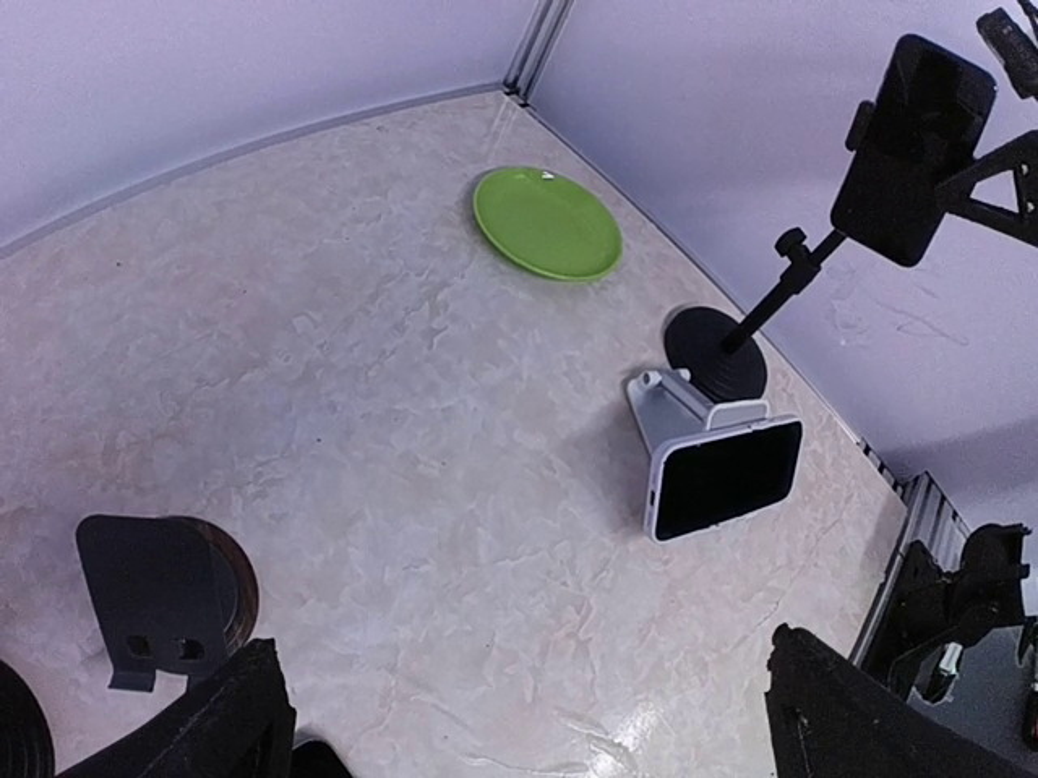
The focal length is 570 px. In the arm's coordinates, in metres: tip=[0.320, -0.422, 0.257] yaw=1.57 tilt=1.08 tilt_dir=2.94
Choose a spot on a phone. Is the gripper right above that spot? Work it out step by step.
Phone: at (935, 98)
Where the gripper would land: (378, 705)
Offset right in the image ~ 0.240 m
Offset up in the image ~ 0.269 m
Image right, in the arm's axes = (cos(yaw), sin(yaw)) = (cos(1.57), sin(1.57)) = (0.001, 1.000)
Image up, in the arm's axes = (-sin(yaw), cos(yaw)) = (-1.000, 0.001)
Move = offset right * image right + offset up * image up = 0.240 * (0.001, 1.000) + 0.269 * (-1.000, 0.001) = (-0.269, 0.240) m
Goal = tip + move = (0.320, -0.422) + (-0.269, 0.240) = (0.051, -0.182) m
Length of the move = sqrt((-0.269)**2 + 0.240**2) = 0.361 m
Lined up (within 0.02 m)? 0.361 >= 0.02, so no
